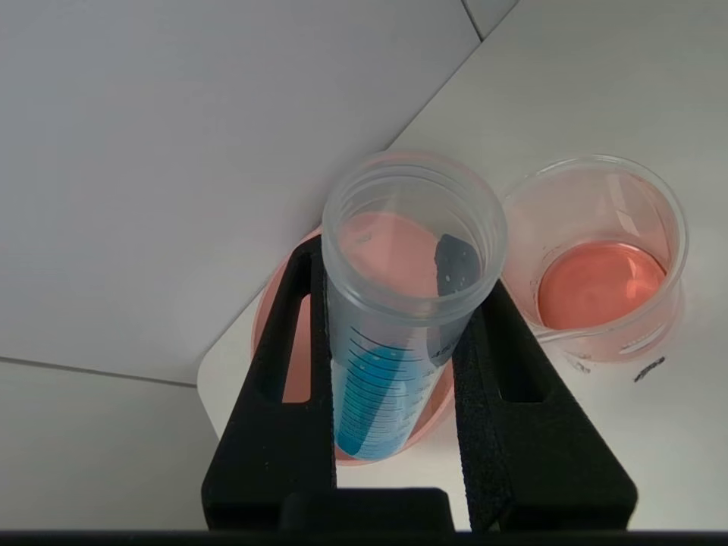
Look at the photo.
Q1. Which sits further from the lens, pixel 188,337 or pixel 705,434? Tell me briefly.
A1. Pixel 188,337 sits farther back.

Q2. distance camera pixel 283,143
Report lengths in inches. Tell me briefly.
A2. 13.8 inches, roughly.

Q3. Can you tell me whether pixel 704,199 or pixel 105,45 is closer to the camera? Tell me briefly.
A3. Pixel 105,45, by the look of it.

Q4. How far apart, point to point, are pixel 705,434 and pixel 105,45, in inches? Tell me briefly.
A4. Close to 14.7 inches.

